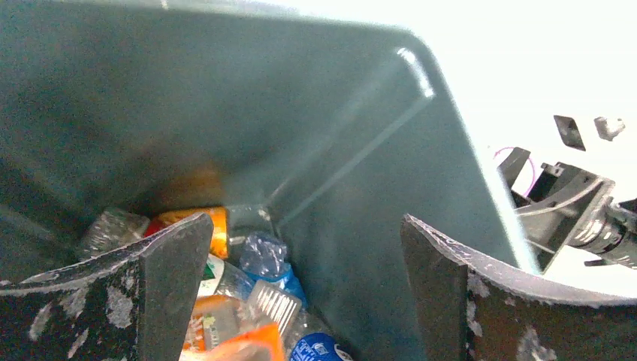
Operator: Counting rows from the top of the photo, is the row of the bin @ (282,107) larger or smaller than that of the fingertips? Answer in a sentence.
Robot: The row number is smaller for the bin @ (282,107).
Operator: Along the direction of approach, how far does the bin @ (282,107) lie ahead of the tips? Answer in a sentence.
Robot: The forward distance from the fingertips along the gripper's pointing direction to the bin is 107 millimetres.
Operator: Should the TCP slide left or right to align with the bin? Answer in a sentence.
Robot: Relative to the end effector, the bin falls on the left.
